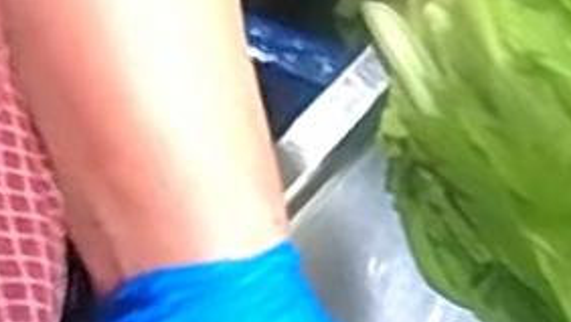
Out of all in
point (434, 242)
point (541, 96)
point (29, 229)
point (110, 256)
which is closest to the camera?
point (29, 229)

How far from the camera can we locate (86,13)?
0.336 metres

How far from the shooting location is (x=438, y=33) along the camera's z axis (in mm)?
535

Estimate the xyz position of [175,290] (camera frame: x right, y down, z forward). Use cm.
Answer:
(-2.9, 3.4, 34.3)

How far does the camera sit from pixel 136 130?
34.2 centimetres

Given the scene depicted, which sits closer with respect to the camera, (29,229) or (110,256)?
(29,229)

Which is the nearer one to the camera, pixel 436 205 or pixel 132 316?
pixel 132 316

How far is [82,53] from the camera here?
0.340 metres

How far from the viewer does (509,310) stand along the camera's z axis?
0.536 m

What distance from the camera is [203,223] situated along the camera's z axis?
0.344 meters

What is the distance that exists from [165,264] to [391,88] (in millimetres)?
217

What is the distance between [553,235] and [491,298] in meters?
0.055

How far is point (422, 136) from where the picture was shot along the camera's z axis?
20.70 inches

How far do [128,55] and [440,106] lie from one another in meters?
0.212

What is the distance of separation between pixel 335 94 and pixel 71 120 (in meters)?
0.228

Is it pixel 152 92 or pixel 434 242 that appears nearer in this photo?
pixel 152 92

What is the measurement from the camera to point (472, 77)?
51.6 cm

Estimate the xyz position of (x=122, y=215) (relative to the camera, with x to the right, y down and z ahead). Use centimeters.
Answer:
(-4.4, 1.5, 35.0)

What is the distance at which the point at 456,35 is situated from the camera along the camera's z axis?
52.8 centimetres

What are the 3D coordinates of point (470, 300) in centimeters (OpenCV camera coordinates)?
(7.7, 5.8, 54.1)

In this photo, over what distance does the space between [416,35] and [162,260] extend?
0.228 metres

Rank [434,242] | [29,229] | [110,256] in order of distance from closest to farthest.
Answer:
[29,229] → [110,256] → [434,242]

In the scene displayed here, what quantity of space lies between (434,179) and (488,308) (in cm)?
6.0
